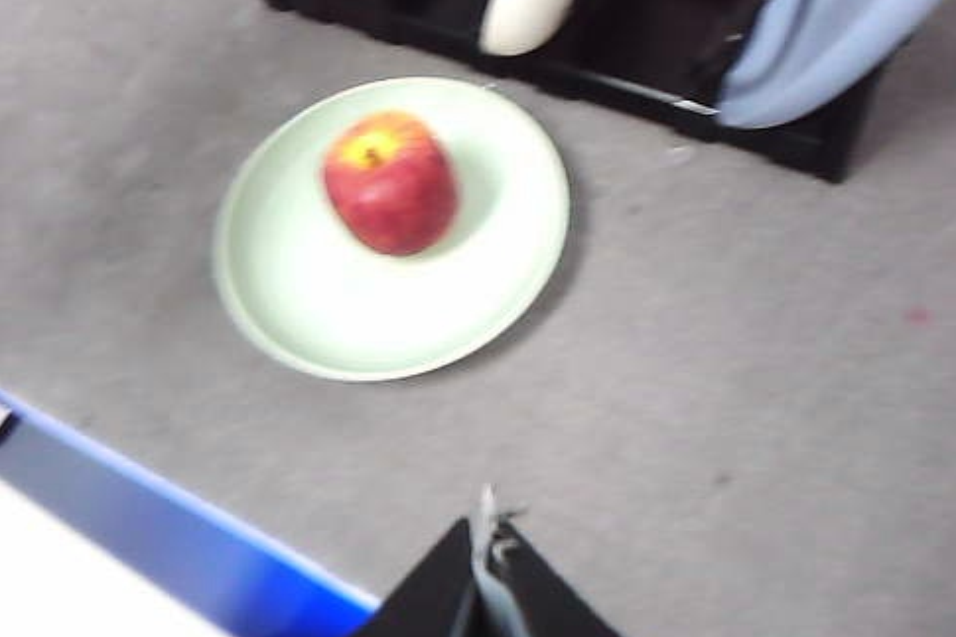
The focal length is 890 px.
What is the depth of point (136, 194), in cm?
56.2
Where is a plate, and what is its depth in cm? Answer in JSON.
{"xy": [326, 304], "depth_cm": 50.4}
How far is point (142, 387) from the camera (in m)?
0.504
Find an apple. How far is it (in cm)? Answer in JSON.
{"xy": [387, 174], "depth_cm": 45.7}
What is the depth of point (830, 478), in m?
0.430
